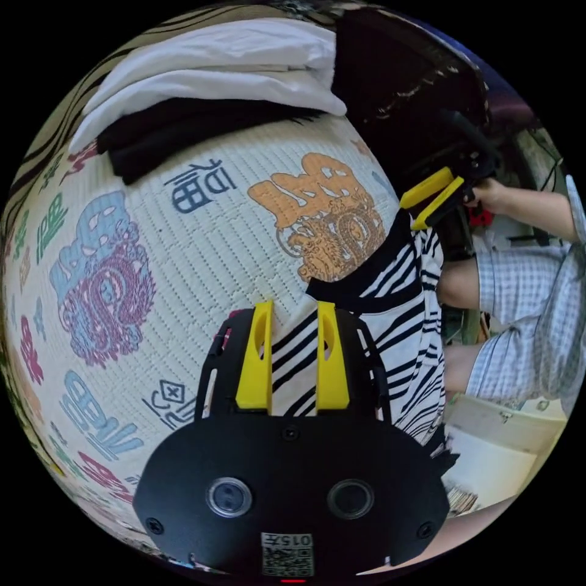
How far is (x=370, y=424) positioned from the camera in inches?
1.83

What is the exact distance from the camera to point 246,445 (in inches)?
1.62

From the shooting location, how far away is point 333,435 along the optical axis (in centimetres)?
4.5

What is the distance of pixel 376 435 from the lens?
4.3 centimetres

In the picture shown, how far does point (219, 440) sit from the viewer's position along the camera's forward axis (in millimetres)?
42

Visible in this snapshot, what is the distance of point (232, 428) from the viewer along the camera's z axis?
4.6 cm

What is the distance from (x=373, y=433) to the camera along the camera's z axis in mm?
44

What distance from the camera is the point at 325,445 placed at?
4.2 cm
